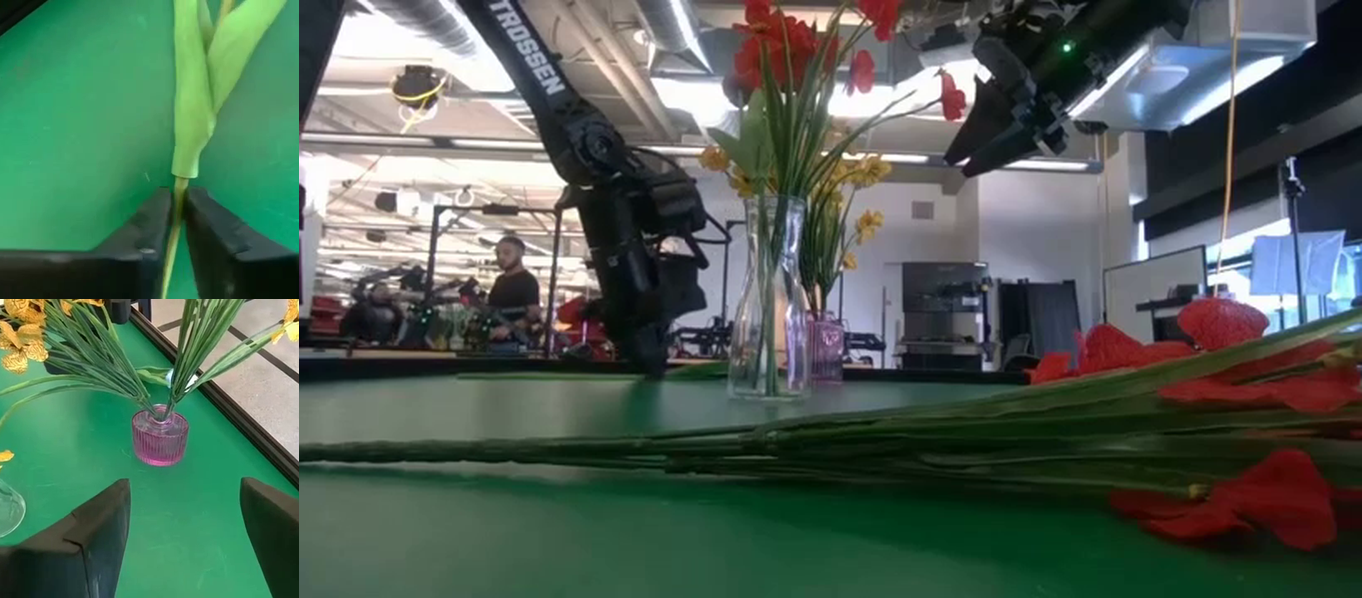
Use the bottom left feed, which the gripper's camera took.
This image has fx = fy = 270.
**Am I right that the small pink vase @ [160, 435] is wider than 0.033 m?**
yes

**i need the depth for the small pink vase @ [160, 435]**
roughly 12.6 in

